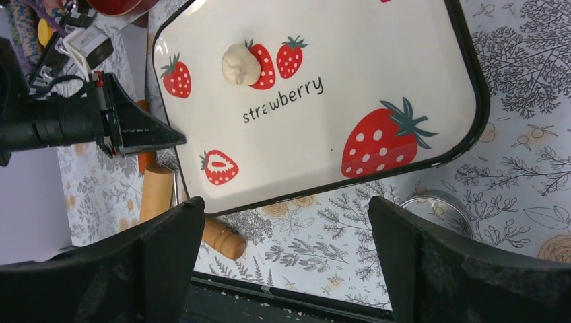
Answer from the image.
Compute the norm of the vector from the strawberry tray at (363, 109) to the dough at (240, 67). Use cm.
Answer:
Best guess: 13.9 cm.
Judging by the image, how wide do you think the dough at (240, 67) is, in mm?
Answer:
roughly 44 mm
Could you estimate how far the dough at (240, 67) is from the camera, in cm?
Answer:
Close to 31.2 cm.
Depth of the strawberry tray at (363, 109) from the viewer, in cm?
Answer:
About 27.0 cm from the camera.
